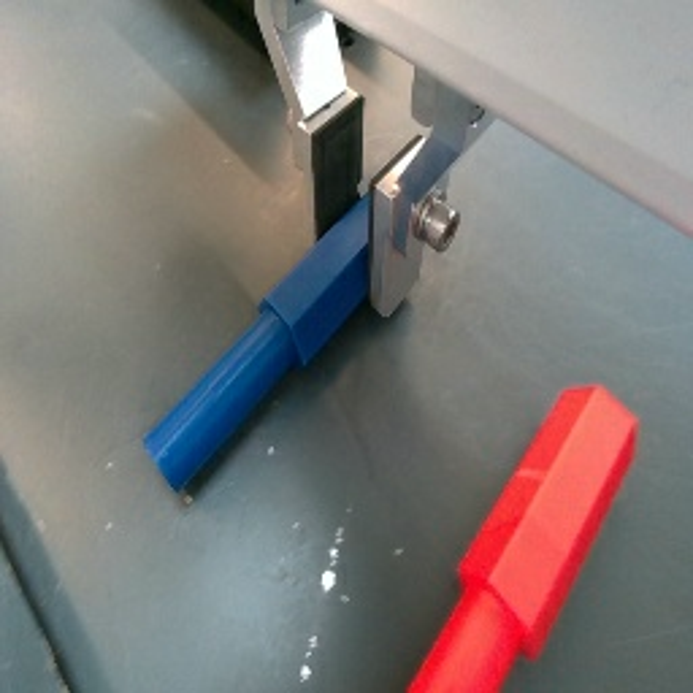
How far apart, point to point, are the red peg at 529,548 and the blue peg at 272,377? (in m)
0.076 meters

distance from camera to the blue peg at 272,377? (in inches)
4.9 inches

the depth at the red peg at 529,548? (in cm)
10.0 centimeters

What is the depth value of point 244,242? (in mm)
161 millimeters

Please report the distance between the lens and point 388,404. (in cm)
13.6 centimeters

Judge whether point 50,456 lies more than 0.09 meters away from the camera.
yes

